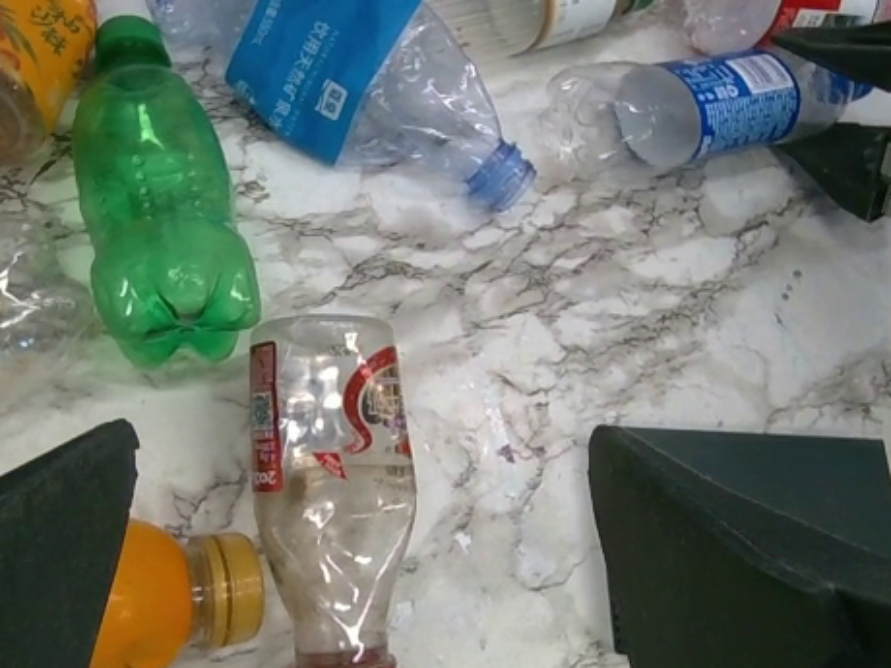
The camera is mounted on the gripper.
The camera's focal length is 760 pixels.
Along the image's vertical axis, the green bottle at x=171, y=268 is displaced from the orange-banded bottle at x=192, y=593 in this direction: up.
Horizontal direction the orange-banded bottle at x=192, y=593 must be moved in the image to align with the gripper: right.
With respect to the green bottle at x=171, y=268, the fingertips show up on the right side of the frame.
